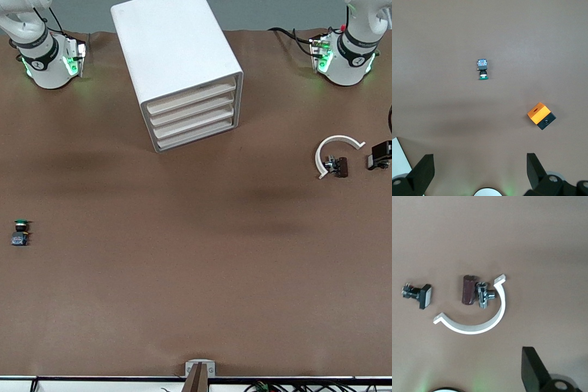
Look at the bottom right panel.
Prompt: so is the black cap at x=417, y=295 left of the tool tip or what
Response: yes

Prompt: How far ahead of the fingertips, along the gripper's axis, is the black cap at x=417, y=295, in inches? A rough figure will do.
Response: 14 inches

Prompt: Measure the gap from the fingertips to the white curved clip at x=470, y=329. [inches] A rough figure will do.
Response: 16 inches

